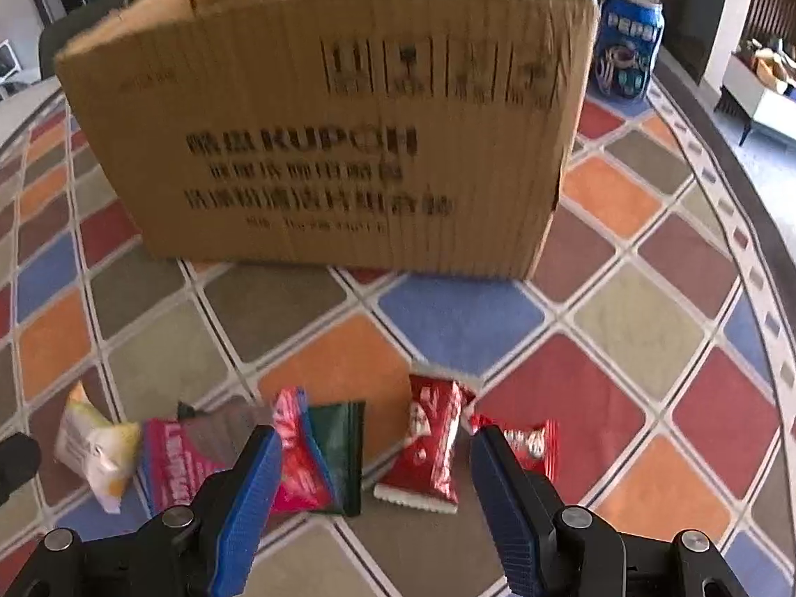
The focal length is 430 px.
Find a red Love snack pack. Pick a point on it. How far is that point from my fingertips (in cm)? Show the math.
Where the fingertips would meet: at (379, 436), depth: about 12.9 cm
Red Love snack pack: at (418, 481), depth: about 15.9 cm
Ahead = object depth - fingertip depth = 15.9 - 12.9 = 3.0 cm
Right of the fingertips: about 1.5 cm
Down from the fingertips: about 2.7 cm
Distance = sqrt(ahead^2 + right^2 + down^2) = sqrt(3.0^2 + 1.5^2 + 2.7^2) = 4.3 cm
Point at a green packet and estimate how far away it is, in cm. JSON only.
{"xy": [337, 424], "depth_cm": 18.2}
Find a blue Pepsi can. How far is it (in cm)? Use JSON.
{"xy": [631, 25], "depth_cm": 25.7}
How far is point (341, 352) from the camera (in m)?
0.210
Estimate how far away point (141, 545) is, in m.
0.064
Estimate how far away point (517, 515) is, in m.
0.079
